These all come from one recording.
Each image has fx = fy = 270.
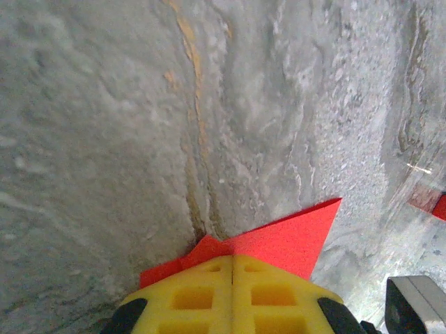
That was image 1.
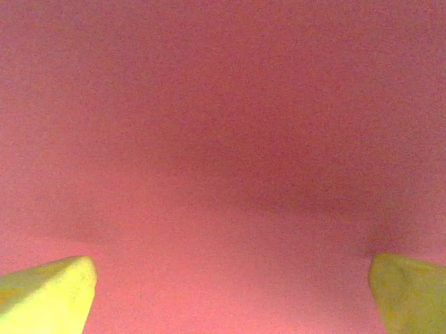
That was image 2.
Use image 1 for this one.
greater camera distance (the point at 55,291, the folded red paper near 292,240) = folded red paper near 292,240
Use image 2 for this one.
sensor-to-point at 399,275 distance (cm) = 8
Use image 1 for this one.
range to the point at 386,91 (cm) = 11
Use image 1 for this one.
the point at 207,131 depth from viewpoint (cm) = 6
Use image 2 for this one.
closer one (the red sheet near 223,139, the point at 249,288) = red sheet near 223,139
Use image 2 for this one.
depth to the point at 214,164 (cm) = 9
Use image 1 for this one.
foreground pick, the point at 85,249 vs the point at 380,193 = point at 85,249
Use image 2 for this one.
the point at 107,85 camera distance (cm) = 8
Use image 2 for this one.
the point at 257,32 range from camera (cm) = 7
